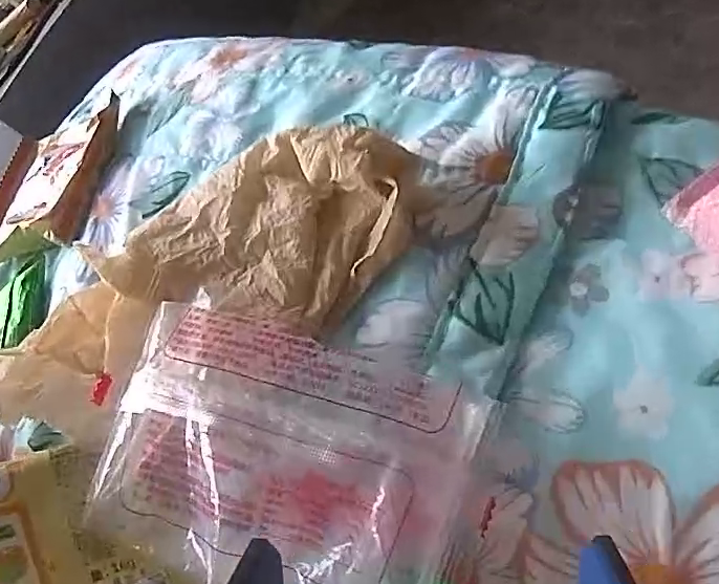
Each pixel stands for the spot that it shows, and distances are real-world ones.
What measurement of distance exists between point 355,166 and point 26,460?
0.15 m

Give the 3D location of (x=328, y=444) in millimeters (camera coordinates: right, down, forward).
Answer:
(-9, 44, 183)

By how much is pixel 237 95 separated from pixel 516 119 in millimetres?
143

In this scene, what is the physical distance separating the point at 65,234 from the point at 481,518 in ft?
0.82

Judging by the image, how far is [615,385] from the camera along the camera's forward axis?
17.4cm

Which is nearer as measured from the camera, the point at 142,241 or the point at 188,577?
the point at 188,577

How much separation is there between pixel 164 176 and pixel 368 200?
0.13 metres

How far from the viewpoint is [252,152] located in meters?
0.23

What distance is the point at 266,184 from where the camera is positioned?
22.4cm

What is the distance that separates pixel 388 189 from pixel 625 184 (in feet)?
0.26

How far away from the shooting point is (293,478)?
0.589 ft

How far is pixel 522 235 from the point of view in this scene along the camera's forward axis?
0.20 metres

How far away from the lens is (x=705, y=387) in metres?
0.16

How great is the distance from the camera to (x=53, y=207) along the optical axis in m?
0.32

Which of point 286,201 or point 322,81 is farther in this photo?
point 322,81

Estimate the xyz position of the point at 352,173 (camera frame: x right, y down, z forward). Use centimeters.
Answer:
(-0.3, -3.8, 20.5)

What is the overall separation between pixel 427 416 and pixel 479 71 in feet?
0.48

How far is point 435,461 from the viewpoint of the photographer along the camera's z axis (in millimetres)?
179

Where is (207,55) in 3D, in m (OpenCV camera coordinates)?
(-0.089, -0.137, 0.346)

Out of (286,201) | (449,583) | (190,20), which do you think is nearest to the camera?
(449,583)

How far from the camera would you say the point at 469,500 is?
0.18 metres

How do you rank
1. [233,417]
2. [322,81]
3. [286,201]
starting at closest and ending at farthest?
1. [233,417]
2. [286,201]
3. [322,81]

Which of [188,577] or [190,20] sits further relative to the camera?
[190,20]
